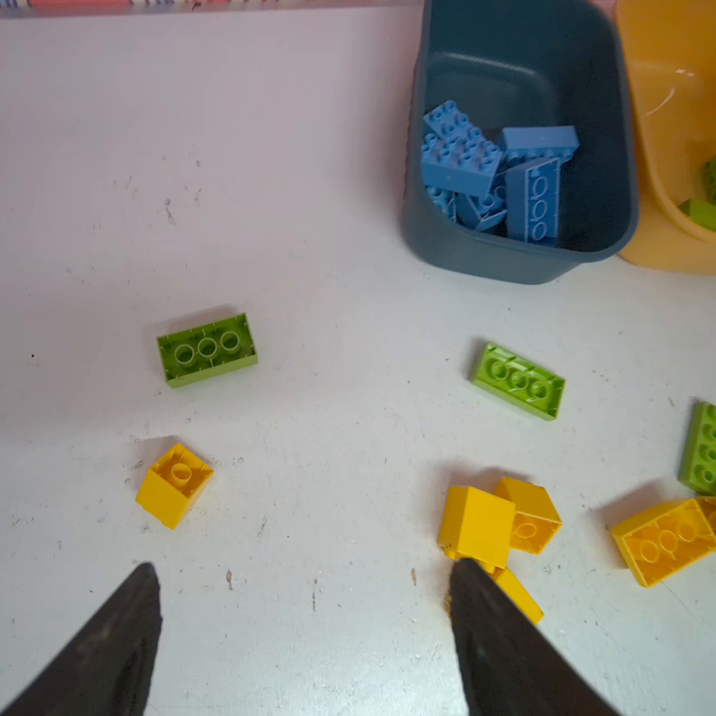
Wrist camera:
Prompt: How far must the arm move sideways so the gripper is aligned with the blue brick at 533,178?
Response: That's 18.1 centimetres right.

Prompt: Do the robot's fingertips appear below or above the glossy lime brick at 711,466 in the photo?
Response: The robot's fingertips appear below the glossy lime brick at 711,466 in the photo.

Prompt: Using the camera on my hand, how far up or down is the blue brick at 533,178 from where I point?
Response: It's 6.3 centimetres up.

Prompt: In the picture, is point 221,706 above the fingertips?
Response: No.

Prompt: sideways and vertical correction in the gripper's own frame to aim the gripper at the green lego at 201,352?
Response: Aligning the claw with the green lego at 201,352 in the end effector's frame takes 6.7 centimetres left and 3.9 centimetres down.

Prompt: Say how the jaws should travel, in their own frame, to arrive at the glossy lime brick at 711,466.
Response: Shift 30.7 centimetres right, 11.5 centimetres down and 17.0 centimetres forward.

